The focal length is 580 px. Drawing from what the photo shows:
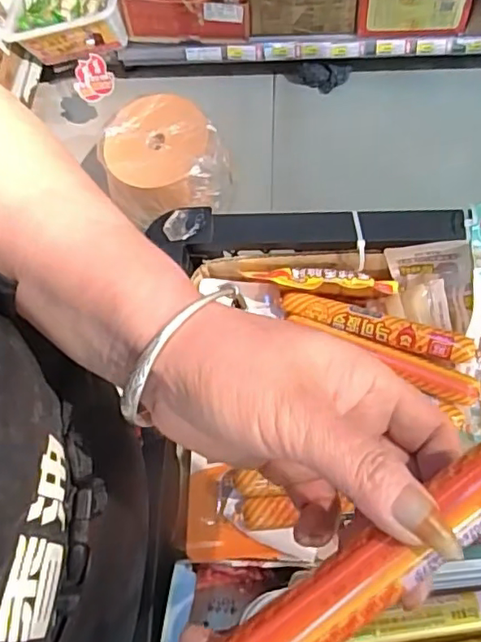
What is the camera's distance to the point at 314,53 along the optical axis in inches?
57.91

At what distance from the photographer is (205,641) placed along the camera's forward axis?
0.725 feet

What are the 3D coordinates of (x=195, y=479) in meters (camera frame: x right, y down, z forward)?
(-0.032, 0.120, 0.455)

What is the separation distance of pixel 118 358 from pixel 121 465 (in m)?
0.131

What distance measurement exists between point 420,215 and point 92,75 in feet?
3.795

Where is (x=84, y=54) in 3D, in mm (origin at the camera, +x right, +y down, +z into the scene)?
(-385, -674, 1451)

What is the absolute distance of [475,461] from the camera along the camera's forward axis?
0.197m

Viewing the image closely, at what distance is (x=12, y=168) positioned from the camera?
11.16 inches

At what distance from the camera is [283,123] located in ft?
5.320

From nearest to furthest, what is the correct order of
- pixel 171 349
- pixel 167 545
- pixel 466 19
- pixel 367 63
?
pixel 171 349 < pixel 167 545 < pixel 466 19 < pixel 367 63

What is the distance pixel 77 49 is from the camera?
1437 millimetres

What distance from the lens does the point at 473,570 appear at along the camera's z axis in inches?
12.29

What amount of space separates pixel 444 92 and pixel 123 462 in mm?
1539

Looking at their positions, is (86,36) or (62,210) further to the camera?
(86,36)

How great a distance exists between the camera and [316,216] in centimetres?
49.8

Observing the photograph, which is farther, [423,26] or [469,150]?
[469,150]

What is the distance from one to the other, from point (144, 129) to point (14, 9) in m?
0.511

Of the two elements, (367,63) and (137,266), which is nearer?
(137,266)

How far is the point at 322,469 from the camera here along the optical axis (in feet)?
0.646

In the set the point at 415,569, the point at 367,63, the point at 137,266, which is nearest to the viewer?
the point at 415,569

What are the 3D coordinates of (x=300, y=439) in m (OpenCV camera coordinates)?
(0.021, 0.040, 0.198)

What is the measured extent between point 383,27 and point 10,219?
4.563ft

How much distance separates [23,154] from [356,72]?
1.437 meters
